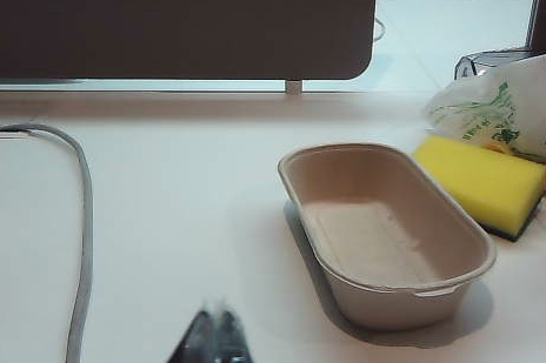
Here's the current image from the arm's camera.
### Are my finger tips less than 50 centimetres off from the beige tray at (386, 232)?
Yep

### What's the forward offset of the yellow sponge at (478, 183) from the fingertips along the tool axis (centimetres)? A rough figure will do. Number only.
27

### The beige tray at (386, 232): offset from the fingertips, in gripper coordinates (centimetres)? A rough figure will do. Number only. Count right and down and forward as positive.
[+10, +22, +25]

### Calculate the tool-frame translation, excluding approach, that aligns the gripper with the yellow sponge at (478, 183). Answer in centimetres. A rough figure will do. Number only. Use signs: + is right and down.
[+17, +19]

